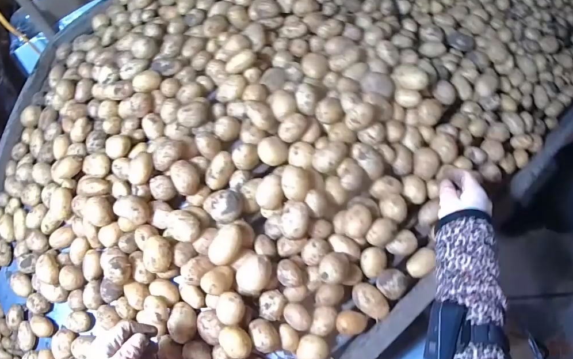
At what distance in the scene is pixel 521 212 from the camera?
1269mm

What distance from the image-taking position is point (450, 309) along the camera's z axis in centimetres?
32.9

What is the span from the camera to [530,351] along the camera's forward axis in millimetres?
474

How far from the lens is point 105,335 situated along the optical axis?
0.356m

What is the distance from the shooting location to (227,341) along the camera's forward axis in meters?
0.451

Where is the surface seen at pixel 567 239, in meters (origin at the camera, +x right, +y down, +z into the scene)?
(1.381, 0.240, 1.333)

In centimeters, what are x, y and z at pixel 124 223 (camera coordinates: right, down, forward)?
(-26.4, 5.8, 53.0)

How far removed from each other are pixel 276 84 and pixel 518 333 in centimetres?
63.6

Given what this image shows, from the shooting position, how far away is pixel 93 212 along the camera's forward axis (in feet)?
1.685

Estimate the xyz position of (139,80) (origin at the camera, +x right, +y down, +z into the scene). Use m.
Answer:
(-0.274, -0.189, 0.601)

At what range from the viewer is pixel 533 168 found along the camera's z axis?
0.575 meters

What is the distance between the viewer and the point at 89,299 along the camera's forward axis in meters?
0.492

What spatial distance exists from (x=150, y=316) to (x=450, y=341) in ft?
1.340

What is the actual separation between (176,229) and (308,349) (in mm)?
264

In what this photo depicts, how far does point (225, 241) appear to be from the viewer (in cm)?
50.3
